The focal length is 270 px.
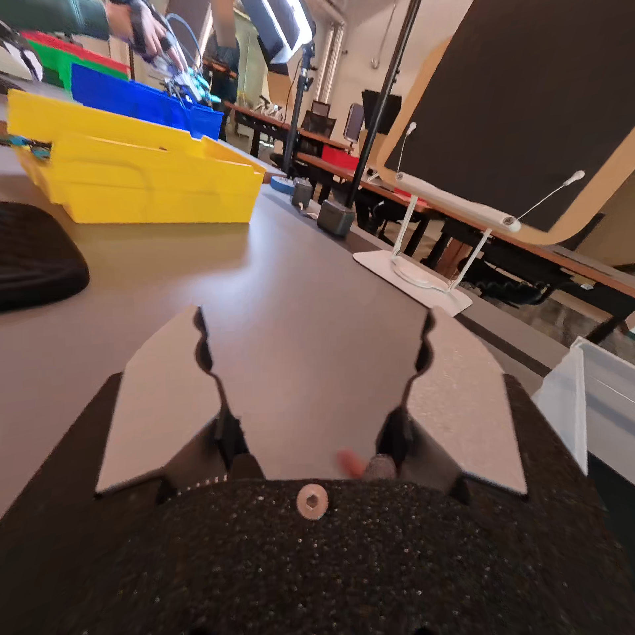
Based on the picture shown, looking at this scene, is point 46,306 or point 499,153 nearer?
point 46,306

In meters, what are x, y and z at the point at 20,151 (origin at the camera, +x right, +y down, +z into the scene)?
(-0.378, -0.212, 0.340)

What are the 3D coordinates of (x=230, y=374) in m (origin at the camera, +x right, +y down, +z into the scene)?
(-0.073, 0.048, 0.223)

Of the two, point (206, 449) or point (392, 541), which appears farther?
point (206, 449)

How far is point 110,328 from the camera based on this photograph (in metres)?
0.224

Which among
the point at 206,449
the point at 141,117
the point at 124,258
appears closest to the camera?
the point at 206,449

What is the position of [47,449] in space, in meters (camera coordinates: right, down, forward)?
(-0.149, 0.073, 0.147)

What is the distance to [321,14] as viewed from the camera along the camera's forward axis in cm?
442.2

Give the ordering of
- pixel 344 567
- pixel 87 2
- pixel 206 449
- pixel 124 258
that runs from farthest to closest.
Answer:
pixel 87 2 → pixel 124 258 → pixel 206 449 → pixel 344 567

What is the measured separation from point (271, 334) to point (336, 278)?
0.193m

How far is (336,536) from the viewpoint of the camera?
0.150 ft

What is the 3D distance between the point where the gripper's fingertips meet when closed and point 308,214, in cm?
58.9

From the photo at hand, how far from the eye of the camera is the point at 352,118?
9.186 feet

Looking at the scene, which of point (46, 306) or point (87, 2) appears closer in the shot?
point (46, 306)

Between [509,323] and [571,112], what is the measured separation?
325mm

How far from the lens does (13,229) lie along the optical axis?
0.256 m

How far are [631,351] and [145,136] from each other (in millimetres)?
4448

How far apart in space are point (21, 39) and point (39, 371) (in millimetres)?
507

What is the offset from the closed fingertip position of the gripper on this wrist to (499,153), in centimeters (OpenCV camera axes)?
(27.0, -23.3, 24.8)

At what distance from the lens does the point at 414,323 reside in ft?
1.295

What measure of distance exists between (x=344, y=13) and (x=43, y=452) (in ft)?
22.833

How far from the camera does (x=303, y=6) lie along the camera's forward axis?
69.7 cm

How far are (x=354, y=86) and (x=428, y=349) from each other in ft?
20.823

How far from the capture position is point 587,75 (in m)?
0.340

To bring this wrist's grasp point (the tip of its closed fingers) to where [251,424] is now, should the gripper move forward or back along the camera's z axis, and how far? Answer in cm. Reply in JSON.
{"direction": "forward", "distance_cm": 4.9}

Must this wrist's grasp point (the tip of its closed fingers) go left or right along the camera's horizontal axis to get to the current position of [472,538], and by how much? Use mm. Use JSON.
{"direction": "right", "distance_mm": 28}

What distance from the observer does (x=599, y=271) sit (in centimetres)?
122.7
